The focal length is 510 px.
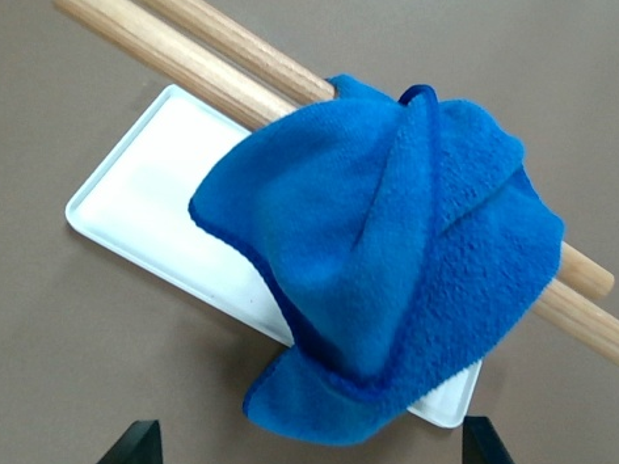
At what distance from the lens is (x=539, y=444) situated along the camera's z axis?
0.945 ft

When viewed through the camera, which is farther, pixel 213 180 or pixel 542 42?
pixel 542 42

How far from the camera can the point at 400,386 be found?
14.7cm

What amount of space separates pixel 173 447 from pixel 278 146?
0.17m

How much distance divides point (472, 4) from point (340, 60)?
146 mm

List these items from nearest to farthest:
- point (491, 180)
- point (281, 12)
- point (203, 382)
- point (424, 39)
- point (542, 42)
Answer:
point (491, 180), point (203, 382), point (281, 12), point (424, 39), point (542, 42)

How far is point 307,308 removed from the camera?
0.15 meters

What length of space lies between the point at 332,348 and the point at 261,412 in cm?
10.0

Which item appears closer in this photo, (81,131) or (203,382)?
(203,382)

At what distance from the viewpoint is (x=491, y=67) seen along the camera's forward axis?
0.39 metres

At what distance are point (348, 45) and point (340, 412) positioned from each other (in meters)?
0.27

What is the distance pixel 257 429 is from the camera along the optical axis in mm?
255

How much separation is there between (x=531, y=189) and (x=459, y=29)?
26.5 cm

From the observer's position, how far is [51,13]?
1.028 feet

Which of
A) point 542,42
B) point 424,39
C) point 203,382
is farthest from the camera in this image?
point 542,42

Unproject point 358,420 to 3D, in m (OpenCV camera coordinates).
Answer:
(0.016, 0.062, 0.166)

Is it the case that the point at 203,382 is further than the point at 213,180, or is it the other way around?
the point at 203,382

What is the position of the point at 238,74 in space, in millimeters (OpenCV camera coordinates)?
(-23, -51, 167)

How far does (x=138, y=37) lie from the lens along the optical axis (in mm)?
163

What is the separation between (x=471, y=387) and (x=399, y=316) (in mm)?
173

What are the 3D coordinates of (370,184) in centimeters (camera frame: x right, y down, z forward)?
(1.8, -1.4, 14.5)

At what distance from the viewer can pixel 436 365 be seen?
14.8cm

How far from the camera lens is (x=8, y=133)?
0.921 feet
